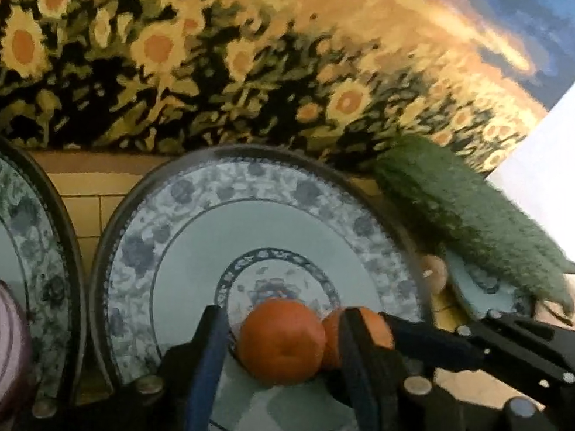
true width of the orange near <281, 341>: 1.3 in
shallower of the orange near <281, 341> and the plate near <236, 228>: The orange
